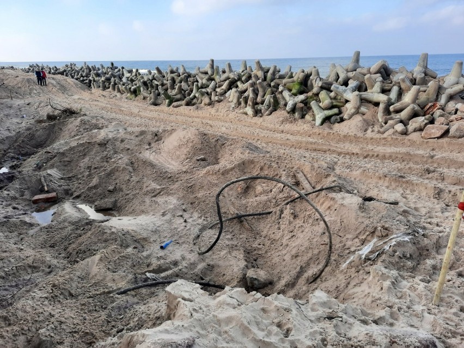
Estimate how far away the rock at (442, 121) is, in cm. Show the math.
Endpoints: (434, 121), (448, 121)
Physical span ≈ 31.3 cm
Apparent span = 448 − 434 = 14 px
Focal length ≈ 330 px
Distance from the camera = focal length × physical span / apparent span = 330 × 31.3 / 14 = 737.8 cm
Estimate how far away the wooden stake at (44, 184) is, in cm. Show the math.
Endpoints: (40, 175), (47, 192)
Physical span ≈ 35.1 cm
Apparent span = √((47 − 40)² + (192 − 175)²) = 18 px
Distance from the camera = focal length × physical span / apparent span = 330 × 35.1 / 18 = 643.5 cm
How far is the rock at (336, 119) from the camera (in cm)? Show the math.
Endpoints: (328, 121), (343, 117)
Physical span ≈ 37.2 cm
Apparent span = √((343 − 328)² + (121 − 117)²) = 16 px
Distance from the camera = focal length × physical span / apparent span = 330 × 37.2 / 16 = 767.3 cm
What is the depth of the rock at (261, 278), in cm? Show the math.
Endpoints: (245, 278), (273, 278)
Physical span ≈ 32.1 cm
Apparent span = 273 − 245 = 28 px
Distance from the camera = focal length × physical span / apparent span = 330 × 32.1 / 28 = 378.3 cm
